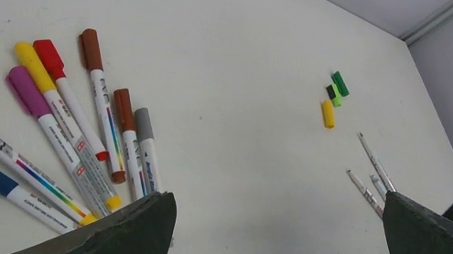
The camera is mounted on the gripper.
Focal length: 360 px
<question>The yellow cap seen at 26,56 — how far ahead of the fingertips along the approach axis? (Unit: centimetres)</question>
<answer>In the gripper's forward direction, the gap from the tips to the yellow cap seen at 26,56 measures 14.1 centimetres.</answer>
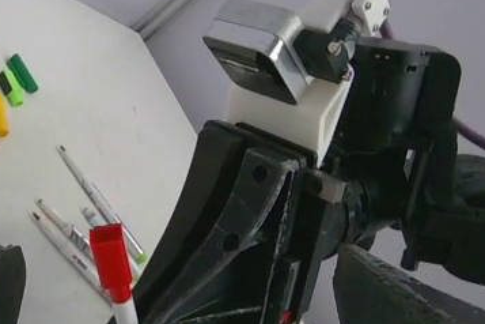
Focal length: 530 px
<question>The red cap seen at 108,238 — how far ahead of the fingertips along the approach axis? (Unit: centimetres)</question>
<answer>In the gripper's forward direction, the gap from the tips to the red cap seen at 108,238 measures 3.7 centimetres.</answer>
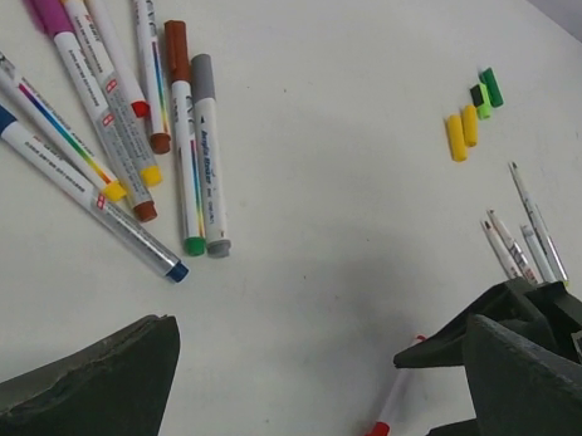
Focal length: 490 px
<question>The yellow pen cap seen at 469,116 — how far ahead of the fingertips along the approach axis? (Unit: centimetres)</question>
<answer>In the gripper's forward direction, the gap from the tips to the yellow pen cap seen at 469,116 measures 32.1 centimetres.</answer>
